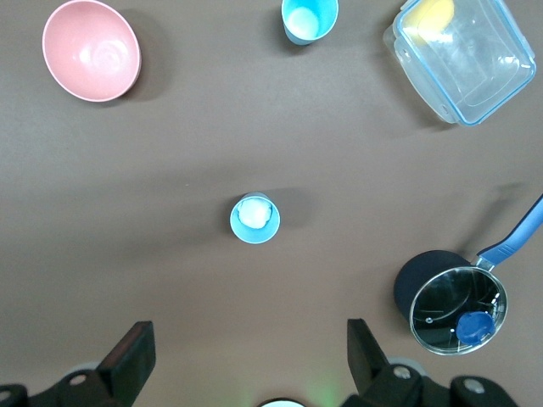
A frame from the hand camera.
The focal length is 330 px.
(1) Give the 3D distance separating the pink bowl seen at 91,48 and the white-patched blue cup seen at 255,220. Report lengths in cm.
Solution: ~37.2 cm
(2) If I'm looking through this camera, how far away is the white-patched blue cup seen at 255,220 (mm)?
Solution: ~573 mm
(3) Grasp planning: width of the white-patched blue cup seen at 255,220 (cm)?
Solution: ~8.3 cm
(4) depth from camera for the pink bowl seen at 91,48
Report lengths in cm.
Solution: ~49.9 cm
